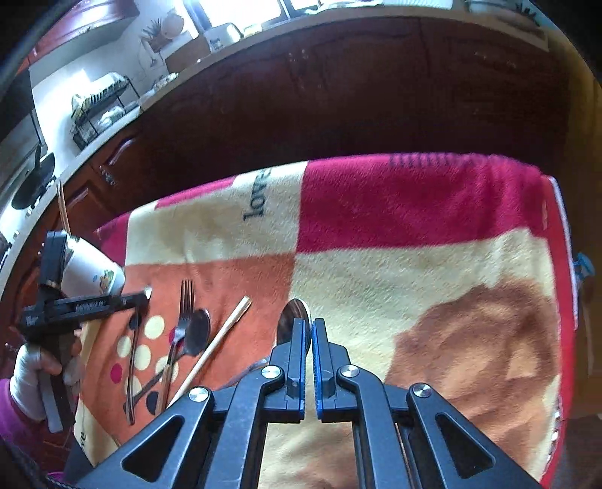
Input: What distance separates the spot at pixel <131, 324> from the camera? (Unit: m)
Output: 0.251 m
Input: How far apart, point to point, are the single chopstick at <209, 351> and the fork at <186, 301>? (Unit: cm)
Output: 7.7 cm
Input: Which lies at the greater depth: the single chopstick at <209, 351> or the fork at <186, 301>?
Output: The fork
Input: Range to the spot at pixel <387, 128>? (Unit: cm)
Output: 69.4 cm
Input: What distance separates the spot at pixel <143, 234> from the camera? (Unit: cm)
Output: 30.9 cm
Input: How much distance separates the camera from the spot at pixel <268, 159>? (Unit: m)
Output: 0.951 m
